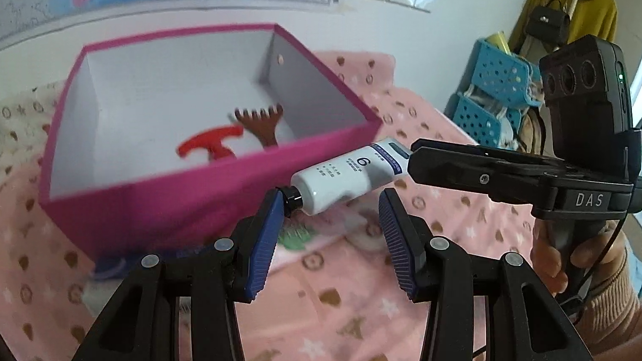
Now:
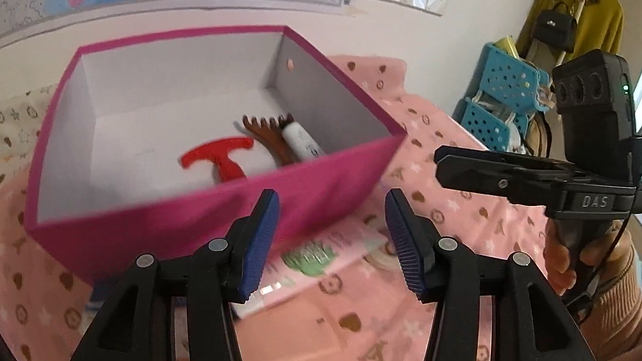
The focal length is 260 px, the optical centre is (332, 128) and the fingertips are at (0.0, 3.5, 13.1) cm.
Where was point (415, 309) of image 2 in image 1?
[393, 289]
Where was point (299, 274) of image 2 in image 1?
[282, 249]
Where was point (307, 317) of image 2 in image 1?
[289, 290]
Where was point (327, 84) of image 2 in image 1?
[314, 77]
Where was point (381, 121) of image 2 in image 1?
[359, 110]
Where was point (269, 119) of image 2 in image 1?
[260, 111]
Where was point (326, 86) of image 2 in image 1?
[313, 80]
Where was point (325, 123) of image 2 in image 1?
[311, 113]
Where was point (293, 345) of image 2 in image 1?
[275, 316]
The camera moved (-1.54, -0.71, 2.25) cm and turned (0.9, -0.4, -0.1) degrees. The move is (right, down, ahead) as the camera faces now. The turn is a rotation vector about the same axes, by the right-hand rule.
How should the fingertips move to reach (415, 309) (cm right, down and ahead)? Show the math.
In image 1: (393, 289)
Lens distortion: too large to triangulate
Estimated depth ≈ 18.3 cm
Right of the camera ≈ 7.4 cm
Down from the camera ≈ 16.3 cm
Offset = (right, down, depth) - fingertips = (7.4, 16.3, 18.3) - (0.0, 3.5, 13.1) = (7.4, 12.8, 5.2) cm
Is that point where the fingertips would close? no
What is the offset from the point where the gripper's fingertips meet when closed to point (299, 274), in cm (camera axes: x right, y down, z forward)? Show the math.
In image 1: (282, 249)
Lens distortion: too large to triangulate
Estimated depth ≈ 17.0 cm
Right of the camera ≈ -2.5 cm
Down from the camera ≈ 10.8 cm
Offset = (right, down, depth) - fingertips = (-2.5, 10.8, 17.0) - (0.0, 3.5, 13.1) = (-2.5, 7.3, 3.9) cm
Is that point where the fingertips would close? no
